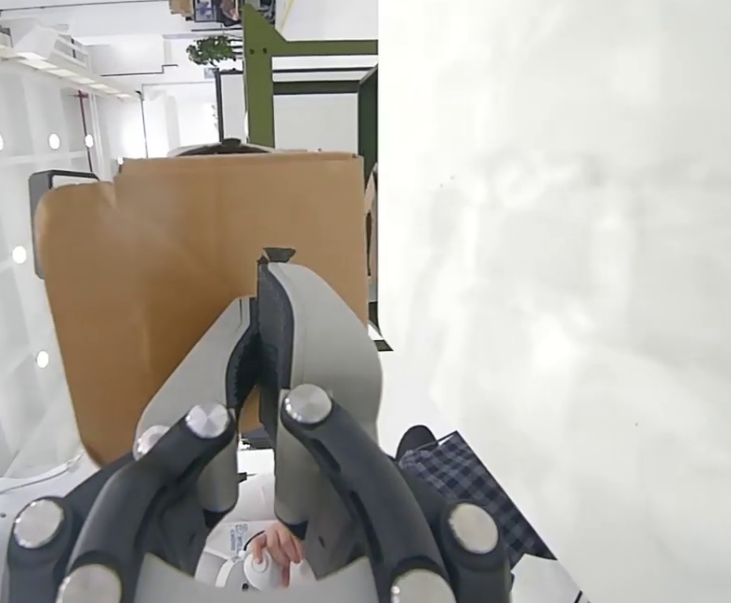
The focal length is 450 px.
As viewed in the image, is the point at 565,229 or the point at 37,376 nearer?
the point at 565,229

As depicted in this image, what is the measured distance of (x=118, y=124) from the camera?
601.2cm

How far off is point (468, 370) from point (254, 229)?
1.148 ft

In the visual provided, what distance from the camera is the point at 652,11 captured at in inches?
8.95

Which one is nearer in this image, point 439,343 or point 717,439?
point 717,439

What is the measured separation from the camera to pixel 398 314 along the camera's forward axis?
0.63 m

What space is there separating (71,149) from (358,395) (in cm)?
773.5

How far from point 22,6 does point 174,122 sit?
223.5 centimetres

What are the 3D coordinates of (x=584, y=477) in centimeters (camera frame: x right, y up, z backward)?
(14.0, -11.4, -30.7)

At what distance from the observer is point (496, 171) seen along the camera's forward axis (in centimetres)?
36.8

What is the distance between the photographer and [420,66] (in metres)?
0.48

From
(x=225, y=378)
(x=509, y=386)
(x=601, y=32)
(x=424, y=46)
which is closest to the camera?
(x=225, y=378)

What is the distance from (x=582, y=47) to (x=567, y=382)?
0.21 metres

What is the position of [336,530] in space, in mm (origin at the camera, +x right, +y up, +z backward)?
(-5, -43, -82)

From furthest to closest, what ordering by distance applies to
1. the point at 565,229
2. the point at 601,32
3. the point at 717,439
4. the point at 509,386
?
the point at 509,386
the point at 565,229
the point at 601,32
the point at 717,439

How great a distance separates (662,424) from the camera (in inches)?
9.76

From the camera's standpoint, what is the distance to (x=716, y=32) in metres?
0.20

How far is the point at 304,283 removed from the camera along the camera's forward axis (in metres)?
0.11

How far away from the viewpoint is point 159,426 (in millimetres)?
80

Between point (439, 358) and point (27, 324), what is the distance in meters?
6.18

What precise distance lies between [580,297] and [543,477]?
0.469ft

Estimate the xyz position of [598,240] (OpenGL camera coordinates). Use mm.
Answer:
(134, 35, -279)

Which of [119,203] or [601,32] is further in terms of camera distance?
[601,32]
